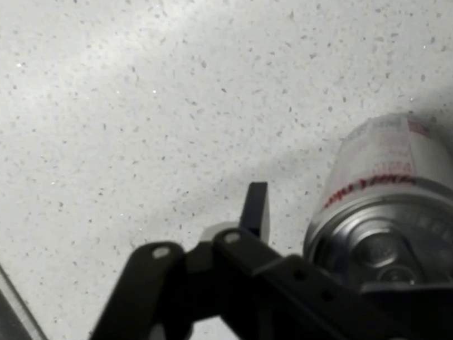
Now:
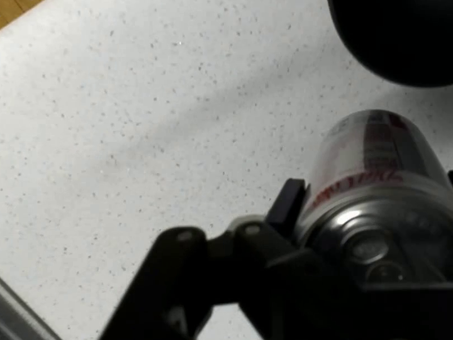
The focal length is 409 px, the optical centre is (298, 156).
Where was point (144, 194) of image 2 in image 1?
[182, 135]
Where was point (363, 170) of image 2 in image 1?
moved
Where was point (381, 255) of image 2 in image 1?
moved
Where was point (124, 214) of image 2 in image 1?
[151, 164]
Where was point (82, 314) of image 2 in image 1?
[78, 310]
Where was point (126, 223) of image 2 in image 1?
[153, 178]
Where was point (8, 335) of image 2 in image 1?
out of view
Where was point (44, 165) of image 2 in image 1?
[55, 78]
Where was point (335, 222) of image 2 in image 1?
moved
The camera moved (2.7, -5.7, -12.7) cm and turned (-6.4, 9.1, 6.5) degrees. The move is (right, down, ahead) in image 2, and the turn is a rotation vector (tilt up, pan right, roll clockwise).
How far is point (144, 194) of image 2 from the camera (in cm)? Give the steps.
In image 1: (182, 135)
Lens distortion: small
Corrected for the turn = (182, 135) rotated by (6.4, -9.1, -6.5) degrees = (102, 104)
Parallax in y = 104 - 194 = -90 px
Pixels from centre = 104 - 156 = -52 px
Depth = (focal length · move down - pixels from centre · move ahead) / parallax = (409 · (-5.7) - (-52) · (-12.7)) / (-90) = (-2331.3 - 660.4) / (-90) = -2991.7 / (-90) = 33.2 cm
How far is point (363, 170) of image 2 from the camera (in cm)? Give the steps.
In image 1: it moved, so can't triangulate
Depth ≈ 13.1 cm
